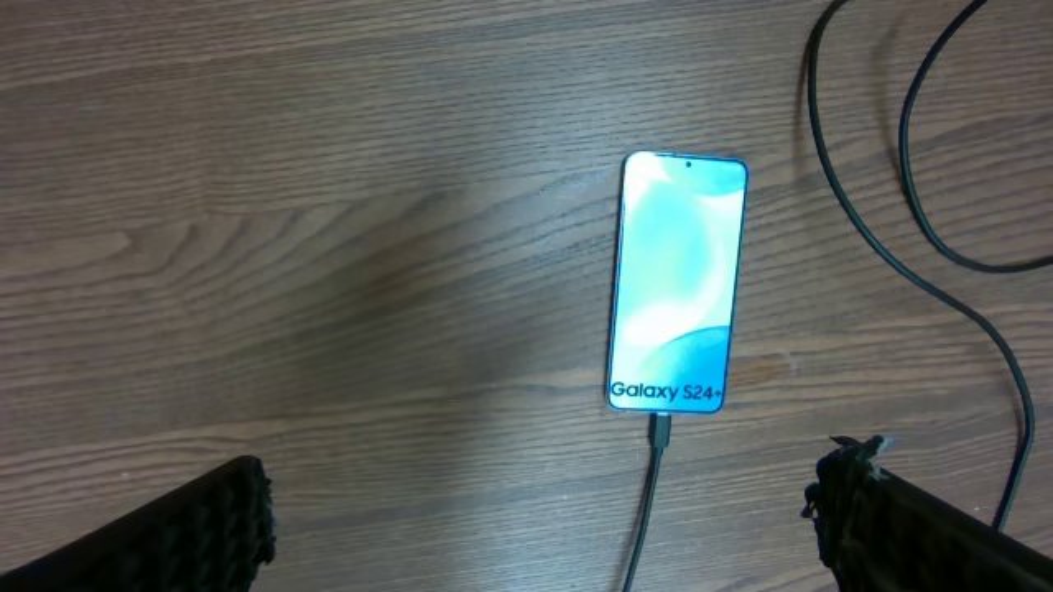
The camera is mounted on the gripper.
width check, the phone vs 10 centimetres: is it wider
no
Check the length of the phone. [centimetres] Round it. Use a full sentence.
The actual length of the phone is close to 16 centimetres.
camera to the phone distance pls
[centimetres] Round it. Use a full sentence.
From where the picture was taken, the phone is about 32 centimetres away.
